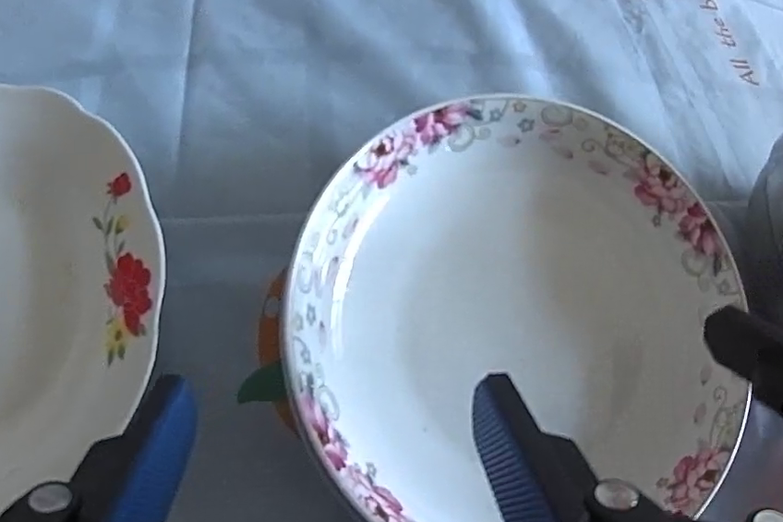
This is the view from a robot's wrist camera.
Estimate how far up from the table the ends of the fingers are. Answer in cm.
6.6

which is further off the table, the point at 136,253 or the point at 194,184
point at 136,253

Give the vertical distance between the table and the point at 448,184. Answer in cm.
1.6

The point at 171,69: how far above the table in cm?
0.0

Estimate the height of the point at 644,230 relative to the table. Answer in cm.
1.8

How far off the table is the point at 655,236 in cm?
1.9

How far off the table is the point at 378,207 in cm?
2.1

